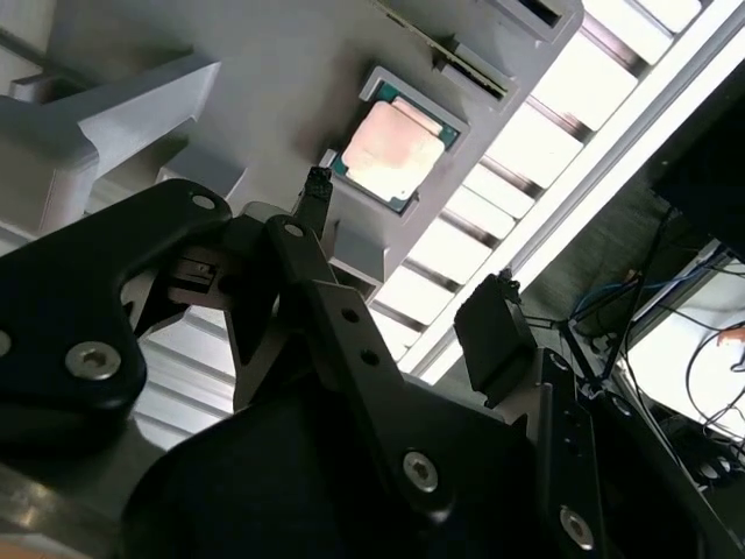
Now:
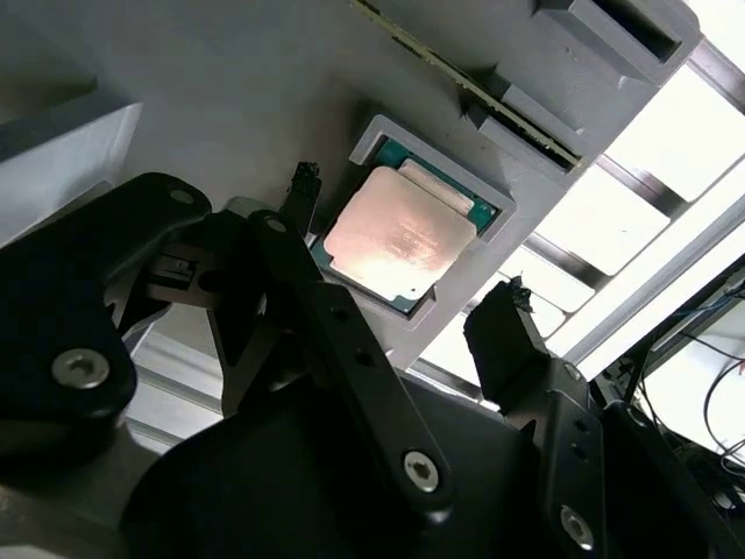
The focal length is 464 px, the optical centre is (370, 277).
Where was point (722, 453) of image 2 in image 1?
[704, 422]
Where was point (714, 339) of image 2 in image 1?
[692, 311]
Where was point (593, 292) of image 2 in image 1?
[533, 202]
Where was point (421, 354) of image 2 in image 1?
[410, 253]
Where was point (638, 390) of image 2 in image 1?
[621, 358]
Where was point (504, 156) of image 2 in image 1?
[461, 93]
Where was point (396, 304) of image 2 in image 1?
[391, 205]
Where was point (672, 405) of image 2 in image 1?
[655, 376]
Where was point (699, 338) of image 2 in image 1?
[678, 310]
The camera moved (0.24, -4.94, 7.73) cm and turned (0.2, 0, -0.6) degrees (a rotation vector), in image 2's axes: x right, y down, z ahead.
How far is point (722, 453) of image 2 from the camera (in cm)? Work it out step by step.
In image 1: (704, 422)
Lens distortion: small
Corrected for the turn = (704, 422) rotated by (-0.2, 0, 0.6) degrees = (703, 427)
Disparity in y = 427 − 453 = -26 px
Pixels from centre = 427 − 277 = 150 px
Depth = (focal length × move down − pixels from centre × move ahead) ÷ disparity = (464 × (-4.94) − 150 × 7.73) ÷ (-26) = (-2292.16 − 1159.5) ÷ (-26) = -3451.66 ÷ (-26) = 132.8 cm
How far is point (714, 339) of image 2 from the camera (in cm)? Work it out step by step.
In image 1: (692, 311)
Lens distortion: small
Corrected for the turn = (692, 311) rotated by (-0.2, 0, 0.6) degrees = (692, 316)
Disparity in y = 316 − 339 = -23 px
Pixels from centre = 316 − 277 = 39 px
Depth = (focal length × move down − pixels from centre × move ahead) ÷ disparity = (464 × (-4.94) − 39 × 7.73) ÷ (-23) = (-2292.16 − 301.47) ÷ (-23) = -2593.63 ÷ (-23) = 112.8 cm
